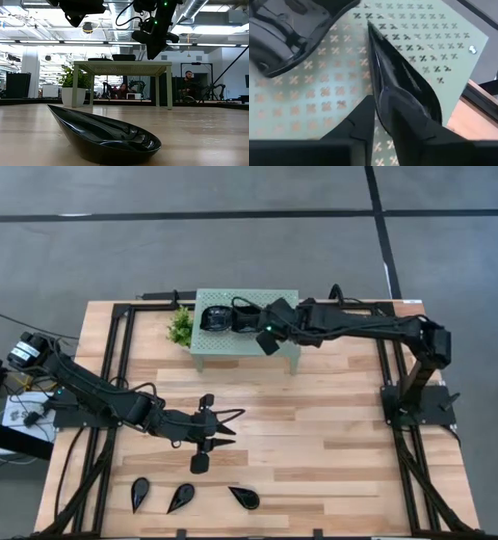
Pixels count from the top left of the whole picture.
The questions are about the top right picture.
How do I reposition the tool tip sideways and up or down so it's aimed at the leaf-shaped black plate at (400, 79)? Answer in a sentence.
Centering the claw on the leaf-shaped black plate at (400, 79) means moving it 14 millimetres to the right and 8 millimetres up.
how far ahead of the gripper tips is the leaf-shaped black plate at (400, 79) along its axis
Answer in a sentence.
Moving straight along its axis, the tool tip reaches the level of the leaf-shaped black plate at (400, 79) after 20 millimetres.
